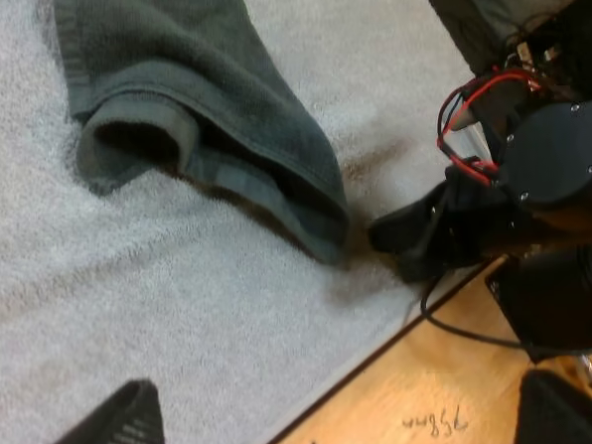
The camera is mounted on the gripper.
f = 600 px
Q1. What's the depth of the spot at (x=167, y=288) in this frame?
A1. It's 0.389 m away.

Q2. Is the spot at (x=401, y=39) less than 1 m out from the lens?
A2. Yes.

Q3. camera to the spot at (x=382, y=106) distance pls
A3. It's 0.580 m away.

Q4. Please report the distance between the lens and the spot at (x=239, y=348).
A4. Around 0.401 m.

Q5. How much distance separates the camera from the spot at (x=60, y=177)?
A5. Depth: 0.380 m.

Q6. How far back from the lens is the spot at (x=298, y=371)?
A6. Its depth is about 0.419 m.

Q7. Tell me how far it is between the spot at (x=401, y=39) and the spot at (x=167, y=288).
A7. It comes to 0.393 m.

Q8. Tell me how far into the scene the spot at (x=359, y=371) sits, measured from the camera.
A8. The camera is 0.449 m from the spot at (x=359, y=371).

